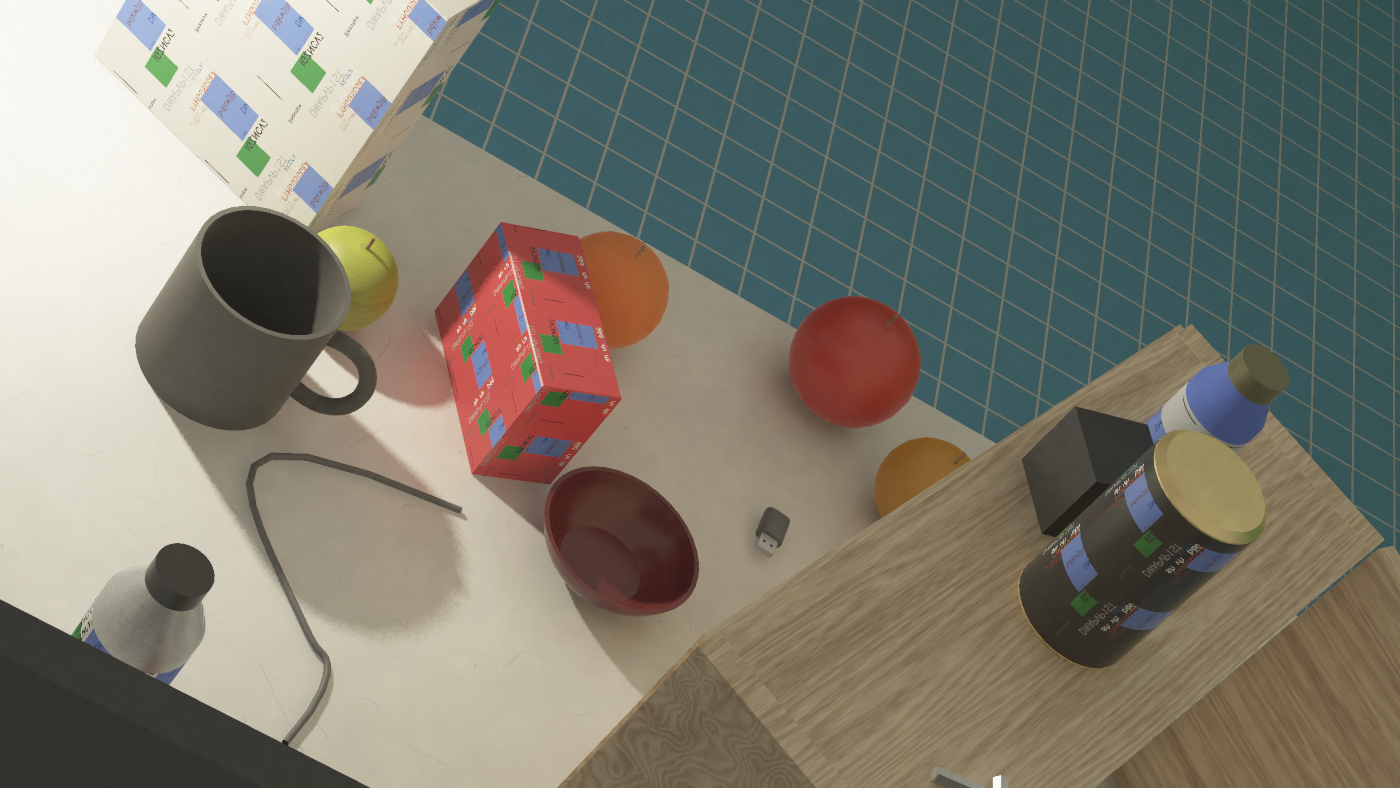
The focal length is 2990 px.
Between pixel (x=323, y=778) and the bowl @ (x=619, y=542), the more distant from the lens is the bowl @ (x=619, y=542).
The vector from pixel (x=575, y=413) to the bowl @ (x=619, y=542) has a length of 0.09 m.
Pixel (x=1049, y=528) is at a depth of 1.53 m.
Seen from the camera, the mug @ (x=234, y=352) lies at a depth of 1.60 m.
Seen from the camera, the box @ (x=526, y=354) lies at a depth of 1.69 m.
The camera depth at pixel (x=803, y=294) is 3.01 m.
Measured from the camera, pixel (x=278, y=346) is 1.59 m away.
